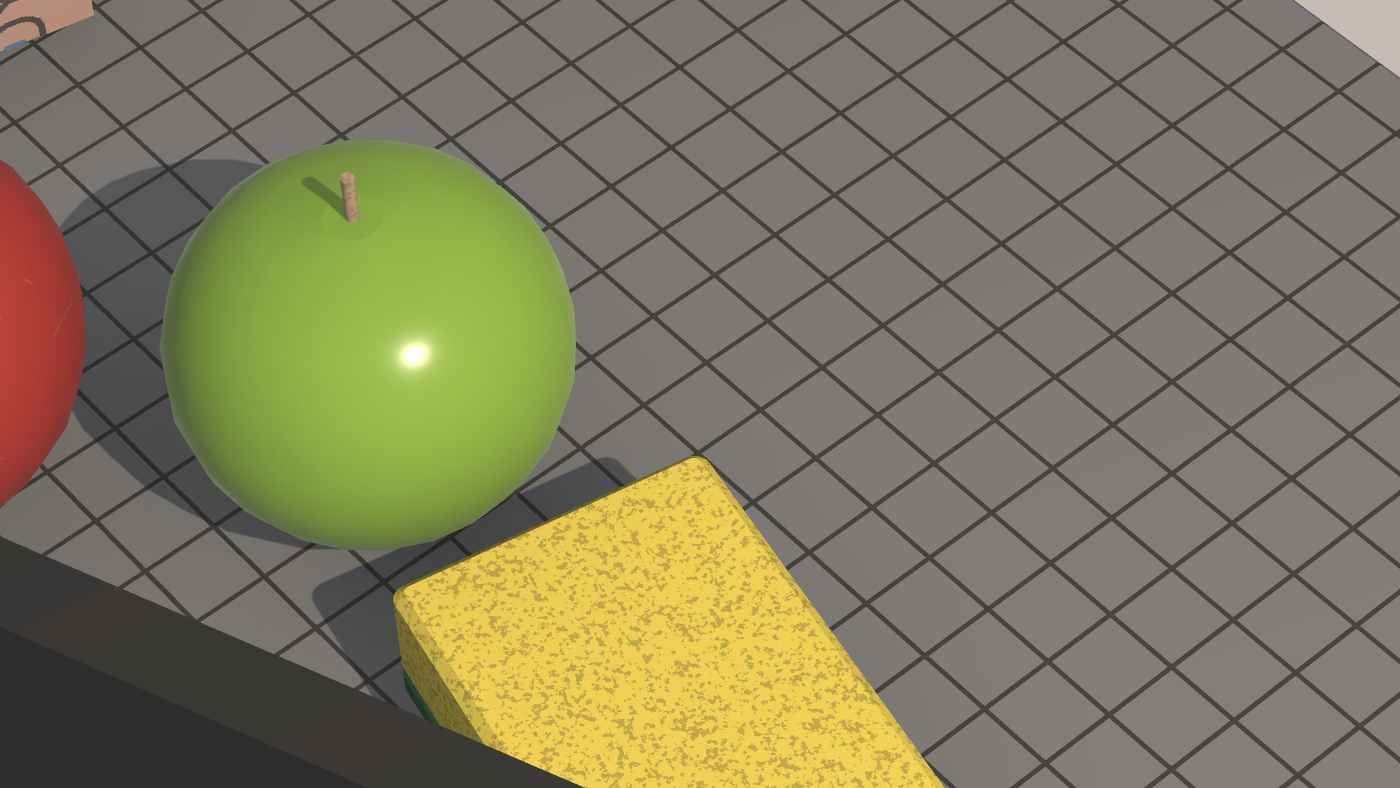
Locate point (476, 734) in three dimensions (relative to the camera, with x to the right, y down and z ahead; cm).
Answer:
(-3.8, 5.7, 69.8)

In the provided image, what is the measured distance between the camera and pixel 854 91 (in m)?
0.825

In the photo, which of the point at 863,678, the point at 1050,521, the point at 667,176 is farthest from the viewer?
the point at 667,176

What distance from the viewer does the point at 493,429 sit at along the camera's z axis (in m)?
0.718

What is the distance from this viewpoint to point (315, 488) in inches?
28.18

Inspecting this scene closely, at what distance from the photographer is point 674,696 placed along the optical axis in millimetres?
698

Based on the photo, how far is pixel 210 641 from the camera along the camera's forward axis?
59.5 cm

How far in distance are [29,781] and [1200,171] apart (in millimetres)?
287

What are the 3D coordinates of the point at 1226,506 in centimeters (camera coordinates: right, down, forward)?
(9.6, 2.1, 75.7)

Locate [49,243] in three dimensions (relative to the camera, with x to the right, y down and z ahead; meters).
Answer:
(-0.115, -0.027, 0.733)

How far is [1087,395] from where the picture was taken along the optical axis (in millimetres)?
775

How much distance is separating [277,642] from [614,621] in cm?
7.0

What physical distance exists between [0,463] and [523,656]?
0.100m

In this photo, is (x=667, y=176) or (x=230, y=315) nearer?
(x=230, y=315)

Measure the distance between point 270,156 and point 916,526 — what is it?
0.156m

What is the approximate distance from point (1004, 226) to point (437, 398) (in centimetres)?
14.3

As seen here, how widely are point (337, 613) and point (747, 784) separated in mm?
98

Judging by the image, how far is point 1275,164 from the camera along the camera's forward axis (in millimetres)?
810

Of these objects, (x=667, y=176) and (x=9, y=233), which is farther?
(x=667, y=176)

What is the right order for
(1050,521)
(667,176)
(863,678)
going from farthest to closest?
(667,176) > (1050,521) > (863,678)

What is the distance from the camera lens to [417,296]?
70.9 centimetres

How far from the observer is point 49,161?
2.686 feet
